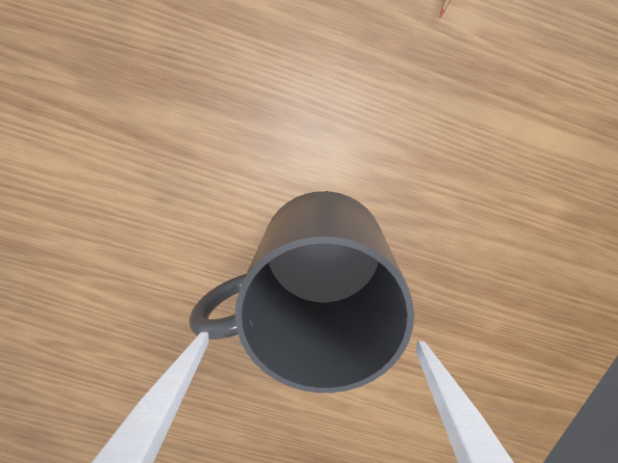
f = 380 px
| the mug at [317, 298] depth value (cm) | 25.5 |
| sensor-to-point at [177, 345] distance (cm) | 27.6 |
| the point at [576, 177] to the mug at [317, 298] straight line (cm) | 17.7 |
| further back: the point at [605, 45] or the point at [314, 443] | point at [314, 443] |
| distance the point at [177, 345] to the point at [371, 261] (cm) | 15.5 |
| nearer of the point at [182, 302] and the point at [259, 67] | point at [259, 67] |
| measured depth of the point at [576, 177] (cm) | 22.8 |
